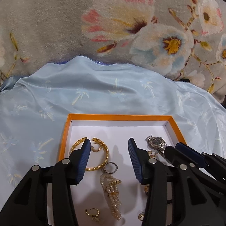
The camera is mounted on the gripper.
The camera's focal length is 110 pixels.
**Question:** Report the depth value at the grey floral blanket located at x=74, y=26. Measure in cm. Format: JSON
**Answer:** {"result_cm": 18.7}

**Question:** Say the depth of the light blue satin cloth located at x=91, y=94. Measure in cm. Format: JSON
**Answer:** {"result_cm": 23.6}

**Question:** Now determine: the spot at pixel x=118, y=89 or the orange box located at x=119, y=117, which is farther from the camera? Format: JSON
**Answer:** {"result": "spot at pixel x=118, y=89"}

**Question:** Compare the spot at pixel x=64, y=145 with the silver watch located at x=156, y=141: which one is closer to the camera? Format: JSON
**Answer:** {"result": "spot at pixel x=64, y=145"}

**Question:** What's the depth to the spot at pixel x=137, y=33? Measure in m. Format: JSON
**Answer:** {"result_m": 0.219}

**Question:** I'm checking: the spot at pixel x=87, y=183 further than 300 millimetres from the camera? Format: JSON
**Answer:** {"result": false}

